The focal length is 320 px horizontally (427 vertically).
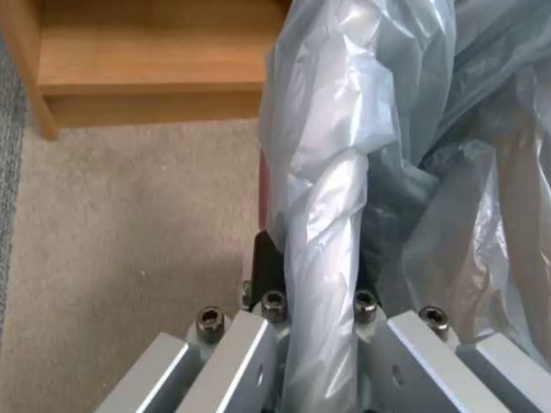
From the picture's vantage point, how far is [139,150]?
0.434 m

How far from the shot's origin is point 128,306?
353 millimetres

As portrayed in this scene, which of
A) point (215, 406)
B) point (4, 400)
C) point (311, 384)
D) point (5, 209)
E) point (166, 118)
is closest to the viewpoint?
point (215, 406)

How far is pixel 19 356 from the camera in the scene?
0.312 metres

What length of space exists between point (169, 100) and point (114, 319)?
0.725ft

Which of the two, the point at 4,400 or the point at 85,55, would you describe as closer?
the point at 4,400

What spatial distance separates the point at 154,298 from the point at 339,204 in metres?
0.317

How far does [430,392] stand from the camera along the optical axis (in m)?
0.073

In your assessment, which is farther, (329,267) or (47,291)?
(47,291)

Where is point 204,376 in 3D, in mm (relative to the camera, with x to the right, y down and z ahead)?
(-17, 30, 74)

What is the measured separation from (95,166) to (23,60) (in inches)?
4.41

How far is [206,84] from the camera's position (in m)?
0.423

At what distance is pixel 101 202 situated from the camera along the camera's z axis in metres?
0.394

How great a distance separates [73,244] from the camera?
36.7 centimetres

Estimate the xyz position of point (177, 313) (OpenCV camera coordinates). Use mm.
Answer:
(-110, 90, 361)

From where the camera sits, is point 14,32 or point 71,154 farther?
point 71,154

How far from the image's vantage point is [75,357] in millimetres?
321

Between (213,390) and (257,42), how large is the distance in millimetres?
459

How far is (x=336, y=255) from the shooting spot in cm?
9.7

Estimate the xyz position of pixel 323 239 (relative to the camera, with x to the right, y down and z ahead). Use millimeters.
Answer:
(15, 7, 98)

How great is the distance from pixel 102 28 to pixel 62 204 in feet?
0.581

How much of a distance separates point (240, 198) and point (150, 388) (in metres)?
0.375

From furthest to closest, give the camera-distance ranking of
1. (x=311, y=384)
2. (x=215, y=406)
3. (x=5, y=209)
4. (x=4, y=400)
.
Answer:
(x=5, y=209)
(x=4, y=400)
(x=311, y=384)
(x=215, y=406)
